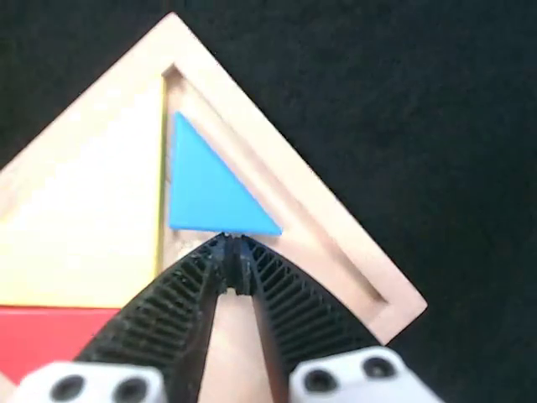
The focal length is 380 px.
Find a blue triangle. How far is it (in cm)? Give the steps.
Pixel: (210, 201)
Edges: (168, 224), (231, 171)
Apparent span = √((231 − 168)² + (224 − 171)²) = 82 px
Real span ≈ 2.5 cm
Distance = focal length × real span / apparent span = 380 × 2.5 / 82 = 11.6 cm
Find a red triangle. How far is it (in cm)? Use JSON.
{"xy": [38, 336], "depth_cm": 11.8}
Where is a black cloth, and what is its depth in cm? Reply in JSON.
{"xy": [404, 98], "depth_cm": 12.2}
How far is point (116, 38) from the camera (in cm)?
11.2
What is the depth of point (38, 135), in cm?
11.4
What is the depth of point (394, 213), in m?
0.13
